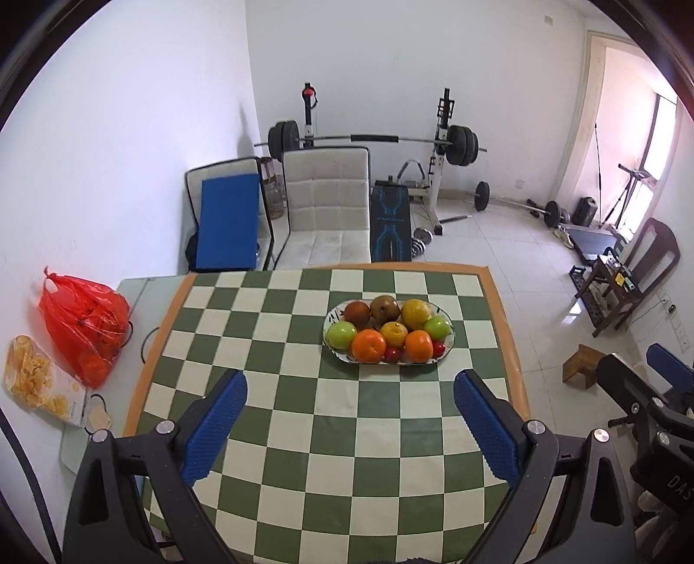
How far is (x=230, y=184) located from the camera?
3.463ft

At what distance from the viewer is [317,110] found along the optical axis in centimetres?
180.4

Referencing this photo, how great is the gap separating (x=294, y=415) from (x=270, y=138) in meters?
1.781

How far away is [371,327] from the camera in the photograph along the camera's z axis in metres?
0.570

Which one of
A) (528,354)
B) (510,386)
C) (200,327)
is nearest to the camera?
(510,386)

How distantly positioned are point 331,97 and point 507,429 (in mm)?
2334

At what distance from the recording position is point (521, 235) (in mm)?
2037

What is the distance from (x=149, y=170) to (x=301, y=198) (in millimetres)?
737

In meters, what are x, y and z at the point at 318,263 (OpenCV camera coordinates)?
(-0.135, -0.135, 1.160)

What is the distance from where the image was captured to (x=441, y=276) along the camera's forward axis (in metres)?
0.680

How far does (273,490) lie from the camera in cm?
36.1

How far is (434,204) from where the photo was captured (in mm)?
2097

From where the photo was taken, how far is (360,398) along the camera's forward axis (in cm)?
48.0

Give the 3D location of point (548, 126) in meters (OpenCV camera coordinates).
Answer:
(1.913, -1.621, 1.618)

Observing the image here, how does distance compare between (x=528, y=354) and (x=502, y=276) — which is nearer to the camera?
(x=528, y=354)

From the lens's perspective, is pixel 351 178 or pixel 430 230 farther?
pixel 430 230

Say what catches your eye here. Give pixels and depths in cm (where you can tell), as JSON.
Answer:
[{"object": "red bag", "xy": [85, 330]}, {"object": "oval plate", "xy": [449, 343], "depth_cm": 52.4}, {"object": "checkered table", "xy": [269, 438], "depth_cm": 42.6}]

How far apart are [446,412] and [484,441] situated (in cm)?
43.2
